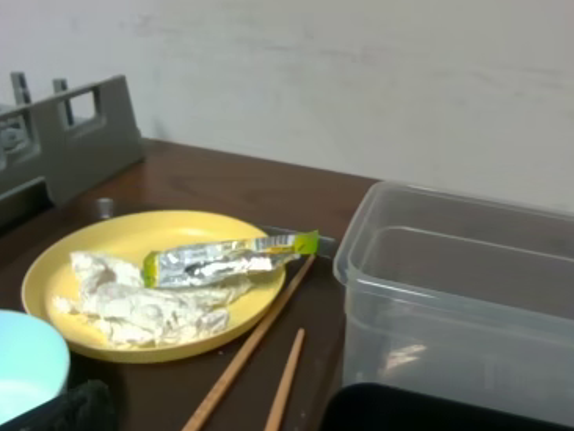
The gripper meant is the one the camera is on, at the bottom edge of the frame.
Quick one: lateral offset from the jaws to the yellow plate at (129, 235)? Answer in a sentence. Taken left-right from the claw, the yellow plate is located 19.8 centimetres to the left.
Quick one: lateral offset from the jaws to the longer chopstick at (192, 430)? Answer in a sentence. Taken left-right from the claw, the longer chopstick at (192, 430) is located 9.4 centimetres to the left.
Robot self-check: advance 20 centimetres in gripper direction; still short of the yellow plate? Yes
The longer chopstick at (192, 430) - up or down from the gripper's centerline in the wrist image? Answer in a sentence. In my own camera frame, to point at the longer chopstick at (192, 430) I have to go down.
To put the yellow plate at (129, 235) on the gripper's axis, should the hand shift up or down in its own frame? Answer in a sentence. To aim directly at the yellow plate at (129, 235), the end effector must shift, in its own frame, down.
